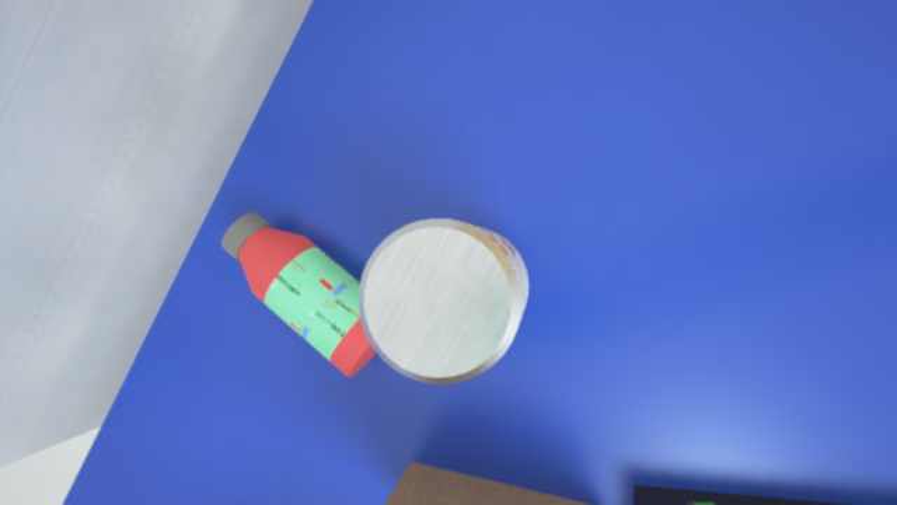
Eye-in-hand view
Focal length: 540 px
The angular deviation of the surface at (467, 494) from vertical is 0°.
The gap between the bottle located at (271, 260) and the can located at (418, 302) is 0.008 m.
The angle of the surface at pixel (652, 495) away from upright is 0°.
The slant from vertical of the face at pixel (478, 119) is 90°.
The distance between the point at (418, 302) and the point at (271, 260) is 0.123 m.
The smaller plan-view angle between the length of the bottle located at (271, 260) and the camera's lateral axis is 39°.
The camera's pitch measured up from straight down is 10°.
